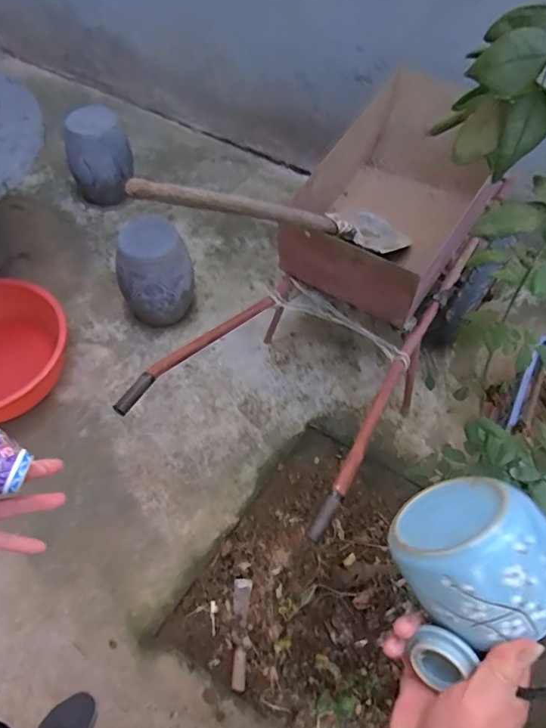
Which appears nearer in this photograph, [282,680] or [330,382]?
[282,680]

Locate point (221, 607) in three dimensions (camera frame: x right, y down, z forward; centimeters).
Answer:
(-13.6, 64.9, 124.3)

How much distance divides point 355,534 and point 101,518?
2.478 ft

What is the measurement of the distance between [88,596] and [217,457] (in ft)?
1.781

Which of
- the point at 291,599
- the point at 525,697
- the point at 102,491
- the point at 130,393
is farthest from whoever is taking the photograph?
the point at 102,491

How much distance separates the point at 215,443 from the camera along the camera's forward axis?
1.580 metres

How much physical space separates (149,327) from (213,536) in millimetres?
832

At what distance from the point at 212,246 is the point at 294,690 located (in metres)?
1.662

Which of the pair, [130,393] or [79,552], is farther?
[79,552]

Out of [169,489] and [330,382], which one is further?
[330,382]

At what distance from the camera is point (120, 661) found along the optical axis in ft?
3.880

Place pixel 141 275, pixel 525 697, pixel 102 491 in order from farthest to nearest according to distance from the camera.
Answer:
1. pixel 141 275
2. pixel 102 491
3. pixel 525 697

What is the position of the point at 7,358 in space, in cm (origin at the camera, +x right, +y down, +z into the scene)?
(-97.1, -1.8, 172.2)

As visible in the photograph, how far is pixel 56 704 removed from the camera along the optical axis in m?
1.112

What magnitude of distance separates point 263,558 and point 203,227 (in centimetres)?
142.3

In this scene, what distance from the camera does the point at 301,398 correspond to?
1683 millimetres

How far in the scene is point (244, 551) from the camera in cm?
134.2

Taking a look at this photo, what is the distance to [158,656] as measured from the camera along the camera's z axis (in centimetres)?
119.0

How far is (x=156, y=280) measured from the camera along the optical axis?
5.336ft

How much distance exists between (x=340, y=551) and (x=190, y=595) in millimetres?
434

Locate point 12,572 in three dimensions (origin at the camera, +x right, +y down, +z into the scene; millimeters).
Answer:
(-731, 585, 1271)

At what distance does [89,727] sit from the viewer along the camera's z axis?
42.88 inches

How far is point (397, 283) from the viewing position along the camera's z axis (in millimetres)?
1335
